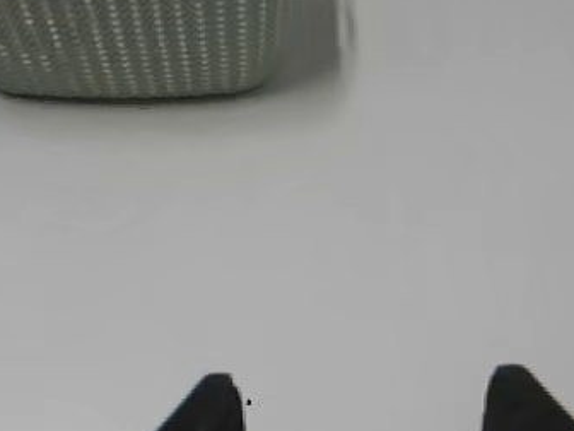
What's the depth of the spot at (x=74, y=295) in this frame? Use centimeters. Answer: 41.8
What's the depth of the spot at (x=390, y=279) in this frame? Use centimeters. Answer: 41.4
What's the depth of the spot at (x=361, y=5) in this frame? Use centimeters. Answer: 56.5
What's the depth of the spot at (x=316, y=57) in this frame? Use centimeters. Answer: 53.1
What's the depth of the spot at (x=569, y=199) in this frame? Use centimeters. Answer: 44.3
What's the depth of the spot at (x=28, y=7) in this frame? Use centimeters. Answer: 45.1
